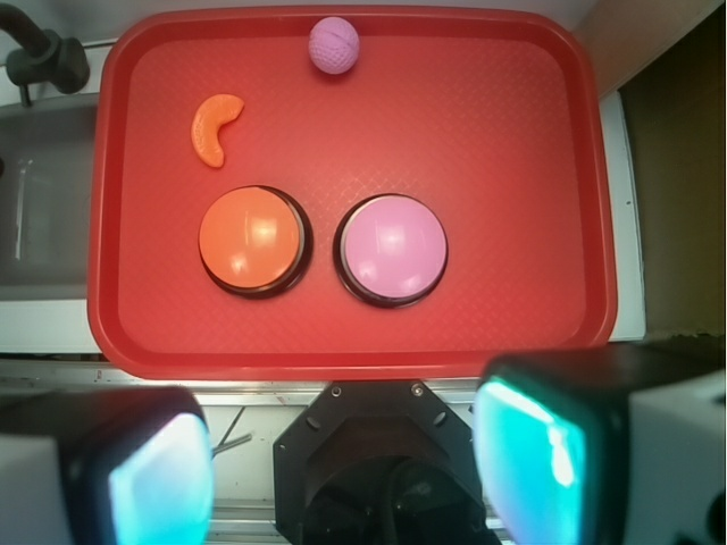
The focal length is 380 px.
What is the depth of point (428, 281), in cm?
28.0
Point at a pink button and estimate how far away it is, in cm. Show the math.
Location: (393, 249)
Endpoints: (334, 250), (448, 250)
Apparent size = 448 − 334 = 114 px
Actual size ≈ 8.6 cm
Distance = focal length × actual size / apparent size = 380 × 8.6 / 114 = 28.7 cm
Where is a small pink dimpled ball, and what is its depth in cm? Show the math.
Location: (333, 45)
Endpoints: (308, 45), (359, 45)
Apparent size = 359 − 308 = 51 px
Actual size ≈ 4.0 cm
Distance = focal length × actual size / apparent size = 380 × 4.0 / 51 = 29.8 cm
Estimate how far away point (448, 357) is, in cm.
28.9
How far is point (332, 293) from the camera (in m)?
0.30
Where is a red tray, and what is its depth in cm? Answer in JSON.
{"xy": [523, 148], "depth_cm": 30.7}
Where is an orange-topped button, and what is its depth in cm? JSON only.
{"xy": [251, 241], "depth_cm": 27.6}
